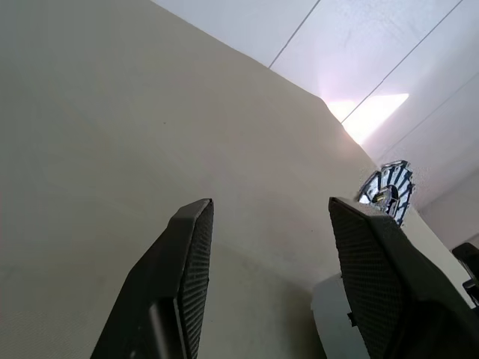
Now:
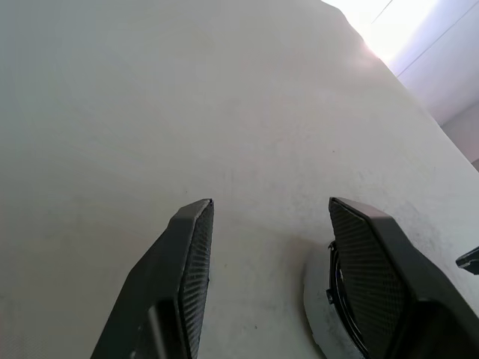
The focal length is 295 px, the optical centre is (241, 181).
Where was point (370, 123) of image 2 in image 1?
hidden
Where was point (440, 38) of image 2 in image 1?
[410, 133]
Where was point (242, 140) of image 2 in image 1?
[229, 230]
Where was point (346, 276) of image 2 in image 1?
on the gripper
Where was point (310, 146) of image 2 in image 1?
[292, 236]
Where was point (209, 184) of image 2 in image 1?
hidden
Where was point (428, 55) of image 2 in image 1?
[401, 146]
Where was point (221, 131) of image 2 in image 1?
hidden
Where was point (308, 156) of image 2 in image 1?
[290, 247]
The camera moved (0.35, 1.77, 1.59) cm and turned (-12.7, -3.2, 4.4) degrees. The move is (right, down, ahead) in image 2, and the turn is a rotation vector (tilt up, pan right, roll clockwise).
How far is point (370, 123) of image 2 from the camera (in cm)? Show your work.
In image 1: hidden, so can't triangulate
Depth ≈ 37.5 cm
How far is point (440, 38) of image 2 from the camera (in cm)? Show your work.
In image 1: (410, 133)
Lens distortion: small
Corrected for the turn = (410, 133) rotated by (12.7, 3.2, -4.4) degrees = (438, 44)
Shift in y = 44 - 38 = 6 px, too small to triangulate
Depth ≈ 104.2 cm
